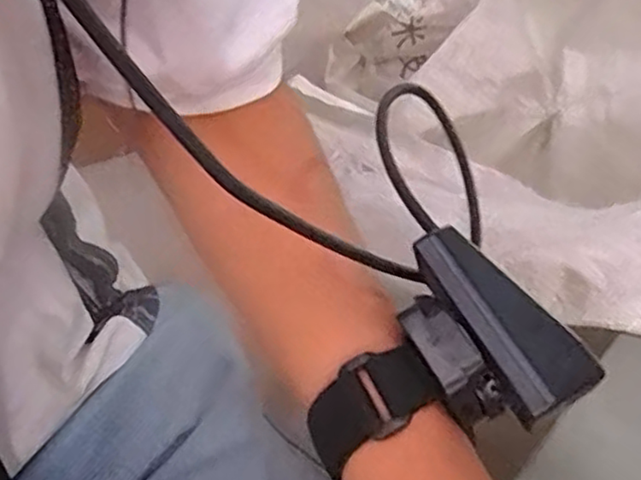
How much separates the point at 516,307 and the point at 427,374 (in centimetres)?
3.6

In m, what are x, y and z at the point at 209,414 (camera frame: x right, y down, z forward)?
(-0.057, 0.090, 0.353)

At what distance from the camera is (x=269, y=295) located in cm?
26.2

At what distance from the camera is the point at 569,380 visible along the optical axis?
211 millimetres

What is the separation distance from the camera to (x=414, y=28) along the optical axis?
1.51m

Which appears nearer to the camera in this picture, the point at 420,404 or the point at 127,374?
the point at 420,404

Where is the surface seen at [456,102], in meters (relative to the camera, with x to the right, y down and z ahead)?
(0.112, -0.112, 0.561)

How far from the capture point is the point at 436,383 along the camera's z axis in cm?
22.4

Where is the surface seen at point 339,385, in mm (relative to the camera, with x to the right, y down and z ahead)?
(6, 49, 230)

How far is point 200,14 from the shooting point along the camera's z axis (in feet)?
0.75

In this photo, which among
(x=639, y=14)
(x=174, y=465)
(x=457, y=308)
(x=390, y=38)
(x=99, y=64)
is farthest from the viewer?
(x=390, y=38)

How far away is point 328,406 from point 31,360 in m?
0.15

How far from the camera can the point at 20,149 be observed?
216 mm

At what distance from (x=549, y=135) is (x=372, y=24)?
1090 mm

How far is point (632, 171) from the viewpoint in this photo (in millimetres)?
559

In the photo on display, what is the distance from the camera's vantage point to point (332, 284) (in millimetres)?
251

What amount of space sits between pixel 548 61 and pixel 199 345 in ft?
1.27

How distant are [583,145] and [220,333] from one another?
36.7 cm

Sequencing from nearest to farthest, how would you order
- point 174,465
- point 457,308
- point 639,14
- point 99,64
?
point 457,308 < point 99,64 < point 174,465 < point 639,14

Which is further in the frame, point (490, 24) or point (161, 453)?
point (490, 24)

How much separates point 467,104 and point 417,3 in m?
1.27

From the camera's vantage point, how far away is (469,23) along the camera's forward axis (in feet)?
1.83

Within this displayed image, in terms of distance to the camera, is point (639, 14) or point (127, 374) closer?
point (127, 374)
